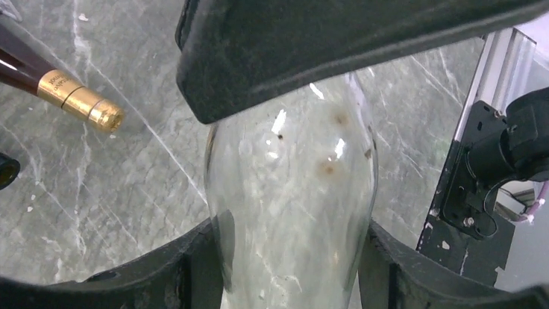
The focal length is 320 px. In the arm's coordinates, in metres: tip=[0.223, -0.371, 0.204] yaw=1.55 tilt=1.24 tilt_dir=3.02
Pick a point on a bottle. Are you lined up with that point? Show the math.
Bottle: pixel (289, 183)
Going straight down, the gripper lands at: (294, 218)
Offset right in the image: about -0.014 m
Offset up in the image: about 0.002 m
Image right, in the arm's axes = (cos(yaw), sin(yaw)) = (cos(1.55), sin(1.55)) = (0.021, 1.000)
Image up, in the arm's axes = (-sin(yaw), cos(yaw)) = (-1.000, 0.021)
Move = offset right * image right + offset up * image up = -0.014 * (0.021, 1.000) + 0.002 * (-1.000, 0.021) = (-0.002, -0.014) m
Goal = tip + move = (0.223, -0.371) + (-0.002, -0.014) = (0.221, -0.385) m
Length of the move = sqrt((-0.002)^2 + (-0.014)^2) = 0.014 m
Lined up (within 0.02 m)? 0.014 < 0.02, so yes
